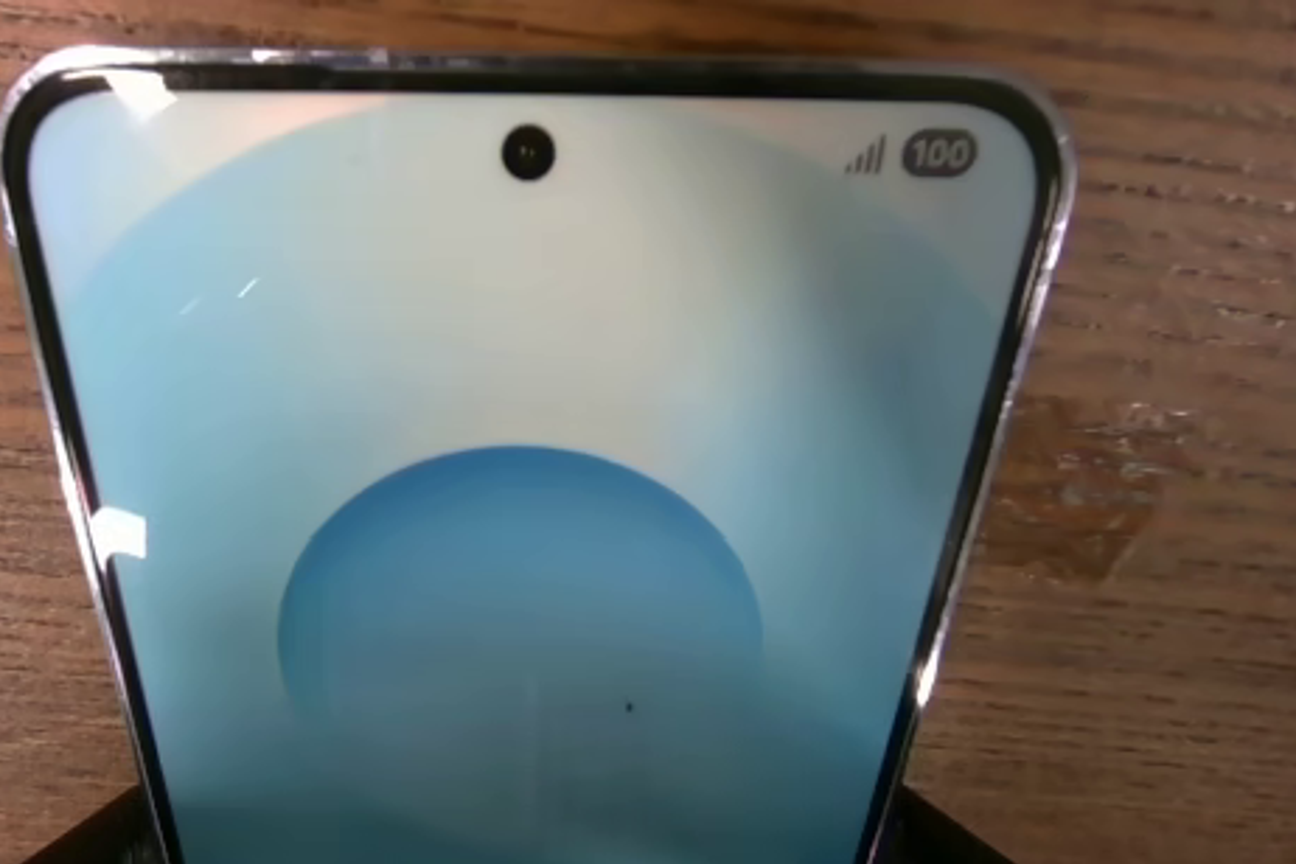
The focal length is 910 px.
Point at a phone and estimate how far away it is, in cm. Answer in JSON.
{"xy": [528, 338], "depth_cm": 6.5}
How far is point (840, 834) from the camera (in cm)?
8.6
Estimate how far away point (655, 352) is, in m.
0.066
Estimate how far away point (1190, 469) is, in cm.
8.0
